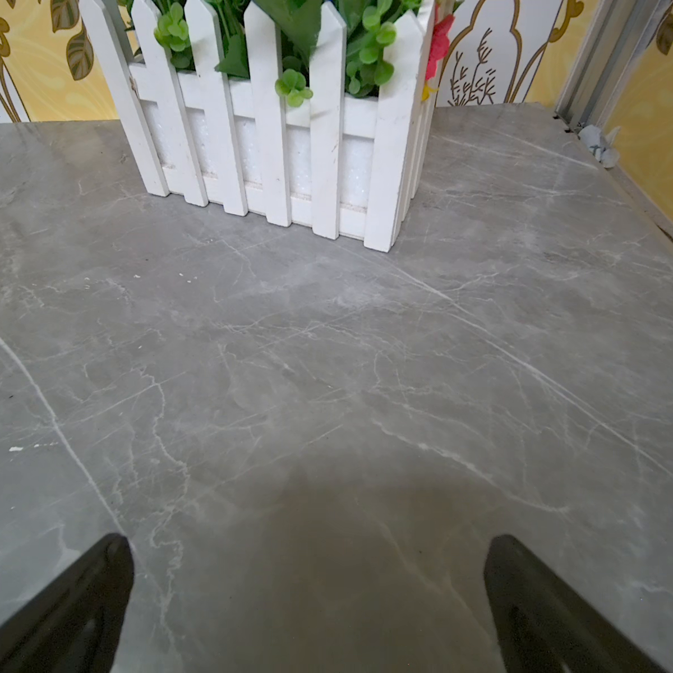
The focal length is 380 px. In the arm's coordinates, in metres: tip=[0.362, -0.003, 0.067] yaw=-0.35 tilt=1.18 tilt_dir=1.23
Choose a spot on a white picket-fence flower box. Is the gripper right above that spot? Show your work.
White picket-fence flower box: pixel (317, 164)
Spot straight below the gripper: (307, 599)
Gap right in the image ≈ 0.008 m
Gap up in the image ≈ 0.204 m
Image right, in the arm's axes = (cos(yaw), sin(yaw)) = (cos(-0.35), sin(-0.35)) = (0.939, -0.343)
Image up, in the arm's axes = (-sin(yaw), cos(yaw)) = (0.343, 0.939)
Move = gap right · image right + gap up · image up = 0.008 · (0.939, -0.343) + 0.204 · (0.343, 0.939) = (0.077, 0.189) m
Target = tip + move = (0.362, -0.003) + (0.077, 0.189) = (0.439, 0.186) m
Distance to move = √(0.077² + 0.189²) = 0.204 m
Lined up (within 0.02 m)? 0.204 ≥ 0.02, so no
